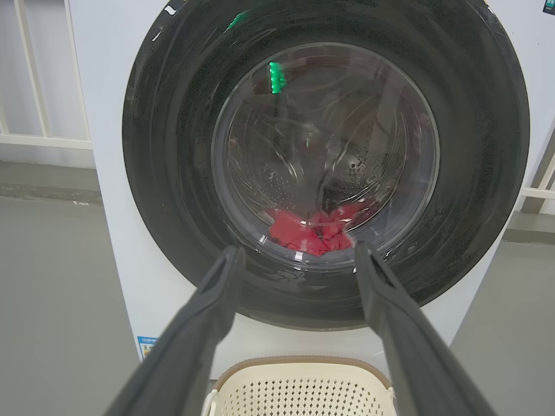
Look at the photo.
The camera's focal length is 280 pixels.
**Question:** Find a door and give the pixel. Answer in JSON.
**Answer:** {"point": [169, 145]}

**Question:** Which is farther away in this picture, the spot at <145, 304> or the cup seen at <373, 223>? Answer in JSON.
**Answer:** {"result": null}

